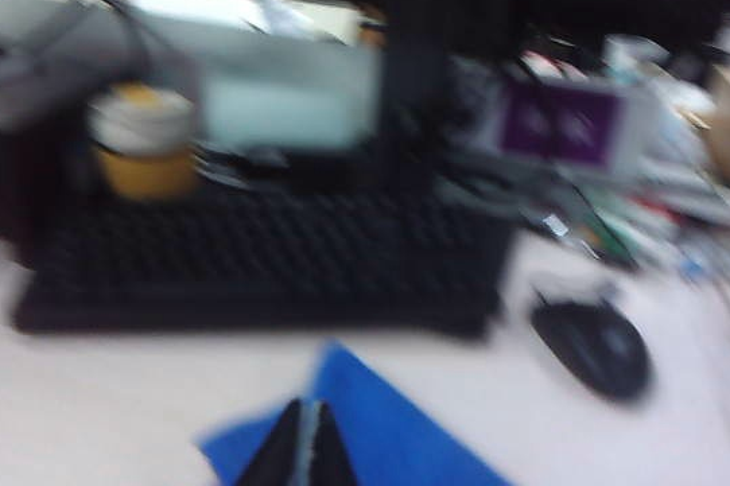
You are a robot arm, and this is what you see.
[INFO] TCP advance needed to reach the blue rag at <369, 420>: 7 in.
[INFO] lateral and vertical TCP move to the blue rag at <369, 420>: 0 in right, then 9 in down.
